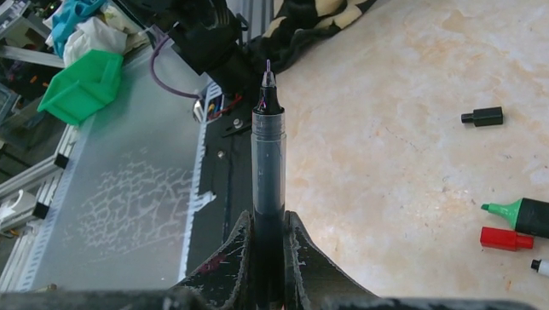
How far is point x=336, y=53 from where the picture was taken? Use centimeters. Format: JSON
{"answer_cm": 50.7}

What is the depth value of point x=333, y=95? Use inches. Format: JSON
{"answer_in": 18.4}

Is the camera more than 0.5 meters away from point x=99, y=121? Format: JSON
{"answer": true}

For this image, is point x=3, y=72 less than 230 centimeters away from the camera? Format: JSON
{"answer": false}

